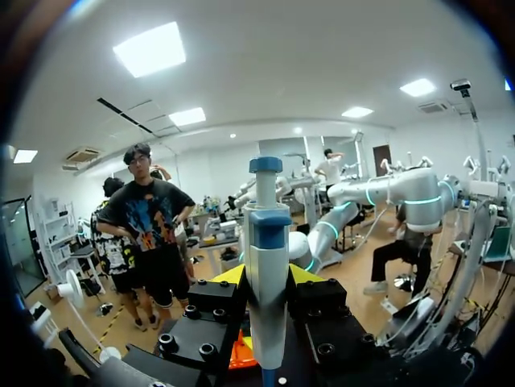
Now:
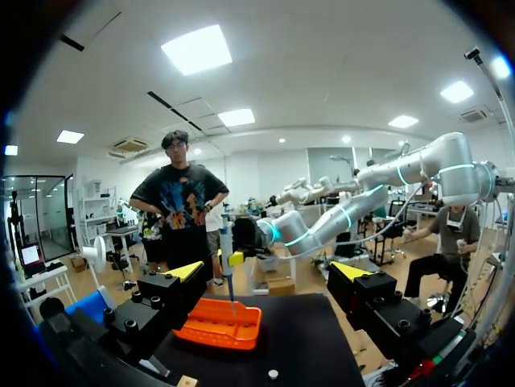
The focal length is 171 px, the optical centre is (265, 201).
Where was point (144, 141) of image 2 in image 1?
[95, 149]
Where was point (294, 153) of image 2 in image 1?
[246, 147]
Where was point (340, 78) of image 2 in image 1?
[297, 74]
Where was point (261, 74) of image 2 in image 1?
[214, 73]
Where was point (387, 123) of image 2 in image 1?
[341, 114]
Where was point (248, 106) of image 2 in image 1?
[198, 105]
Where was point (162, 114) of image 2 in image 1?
[113, 120]
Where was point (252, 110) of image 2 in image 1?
[203, 109]
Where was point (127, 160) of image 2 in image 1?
[80, 170]
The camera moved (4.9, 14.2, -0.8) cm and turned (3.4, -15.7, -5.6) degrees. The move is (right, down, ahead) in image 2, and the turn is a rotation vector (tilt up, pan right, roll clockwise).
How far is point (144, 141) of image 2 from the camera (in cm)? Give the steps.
Same point in image 1: (95, 149)
Lens distortion: too large to triangulate
Depth: about 301.7 cm
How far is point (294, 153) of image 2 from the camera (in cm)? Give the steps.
Same point in image 1: (246, 147)
Lens distortion: small
With the camera's turn undone = (246, 147) rotated by (-3.4, 15.7, 5.6) degrees = (298, 158)
Parallax in y = 158 - 153 = 5 px, too small to triangulate
Depth: about 515.2 cm
